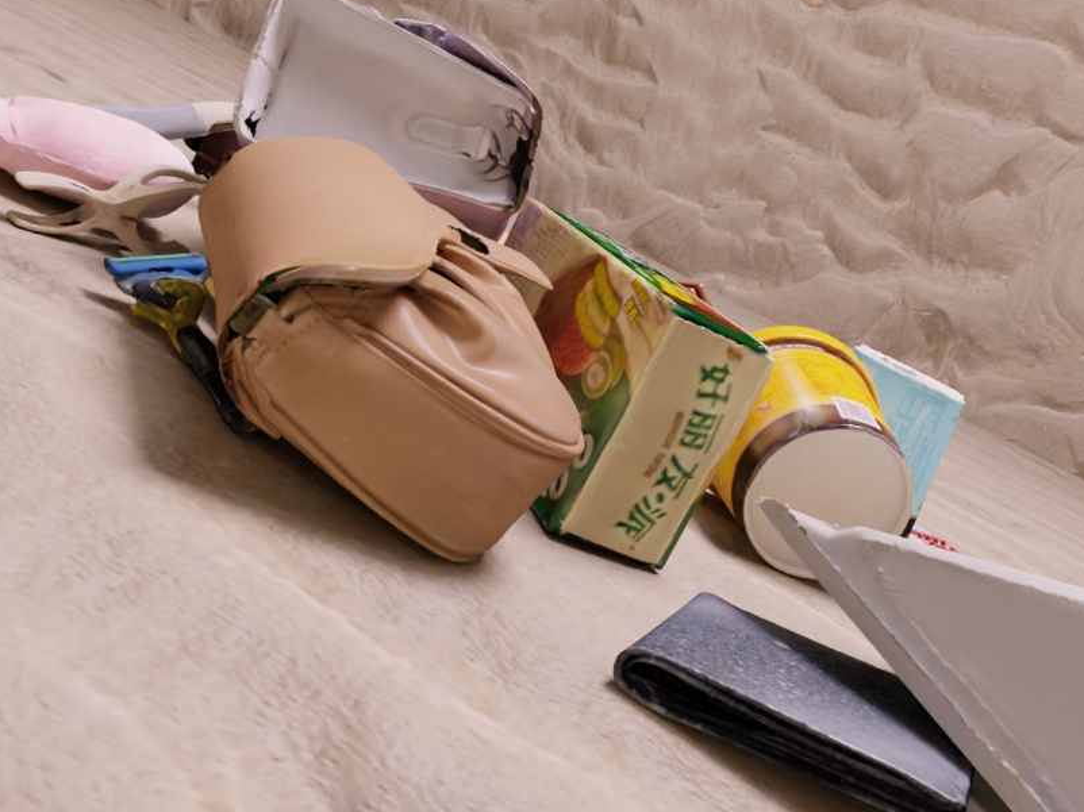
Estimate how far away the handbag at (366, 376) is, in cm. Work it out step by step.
Opposite edges: (199, 196), (570, 464)
Real span across the line of sight ≈ 18.3 cm
Span in pixels = √((570 - 199)² + (464 - 196)²) = 458 px
Focal length ≈ 1240 px
Depth = focal length · real span / span in pixels = 1240 · 18.3 / 458 = 49.5 cm
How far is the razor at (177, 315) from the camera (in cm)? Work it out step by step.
Opposite edges: (140, 255), (256, 433)
Real span across the line of sight ≈ 8.8 cm
Span in pixels = √((256 - 140)² + (433 - 255)²) = 212 px
Depth = focal length · real span / span in pixels = 1240 · 8.8 / 212 = 51.5 cm
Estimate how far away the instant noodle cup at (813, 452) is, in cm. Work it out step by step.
Opposite edges: (811, 328), (811, 579)
Real span across the line of sight ≈ 14.1 cm
Span in pixels = 579 - 328 = 251 px
Depth = focal length · real span / span in pixels = 1240 · 14.1 / 251 = 69.7 cm
